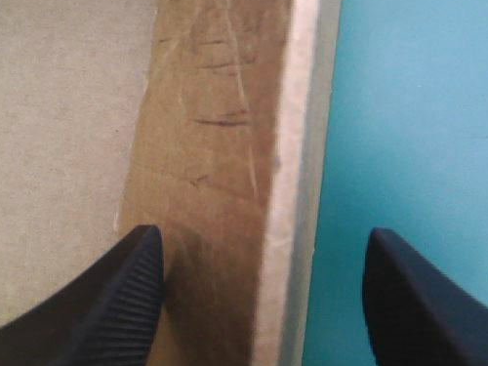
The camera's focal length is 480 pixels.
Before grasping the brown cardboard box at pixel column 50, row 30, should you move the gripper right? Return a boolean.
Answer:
false
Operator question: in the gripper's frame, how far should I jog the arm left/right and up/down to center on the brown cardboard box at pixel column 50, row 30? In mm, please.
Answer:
left by 91 mm; up by 41 mm
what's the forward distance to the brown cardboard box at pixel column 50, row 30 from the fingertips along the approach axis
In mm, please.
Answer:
approx. 108 mm
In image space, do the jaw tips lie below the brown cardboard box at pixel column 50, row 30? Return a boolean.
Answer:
true
